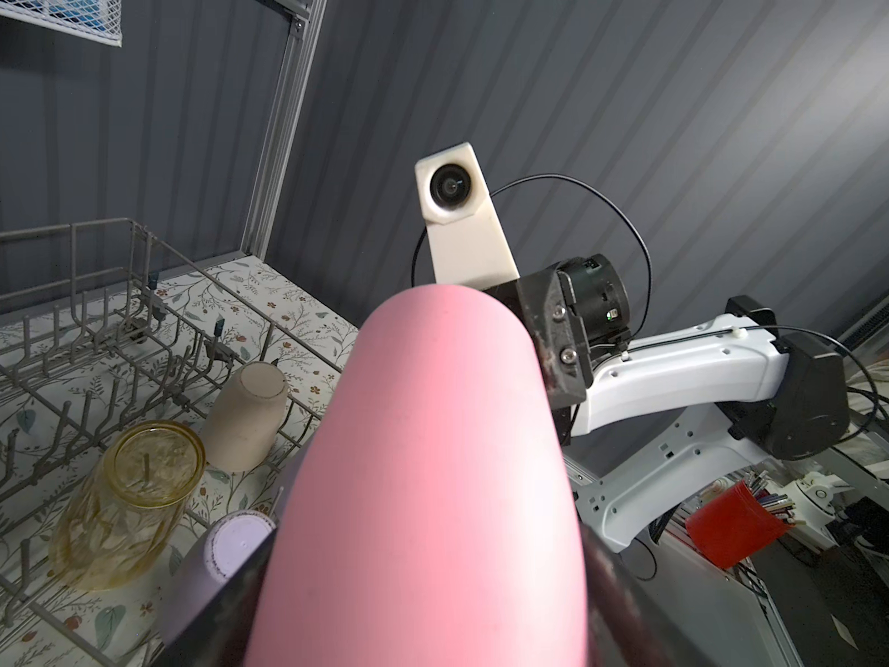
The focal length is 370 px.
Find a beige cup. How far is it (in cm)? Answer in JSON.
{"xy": [245, 418], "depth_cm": 38.4}
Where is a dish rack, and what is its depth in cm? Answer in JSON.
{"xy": [111, 327], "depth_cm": 52.2}
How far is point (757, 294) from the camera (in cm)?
59.3
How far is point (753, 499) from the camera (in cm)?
71.5
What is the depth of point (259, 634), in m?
0.065
